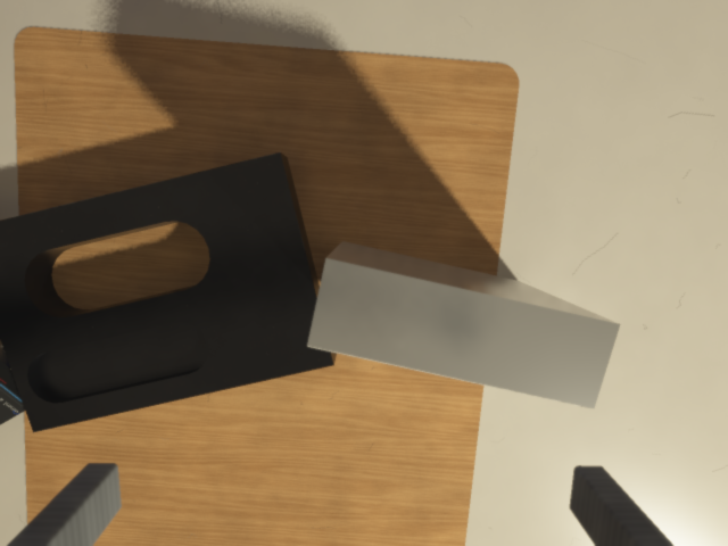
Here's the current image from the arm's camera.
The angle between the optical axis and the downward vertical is 7 deg.
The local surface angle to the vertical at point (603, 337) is 90 deg.
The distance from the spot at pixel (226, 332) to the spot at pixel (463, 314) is 6.2 inches.
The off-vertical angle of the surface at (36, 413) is 90 deg.
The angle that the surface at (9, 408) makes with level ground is 19 deg.
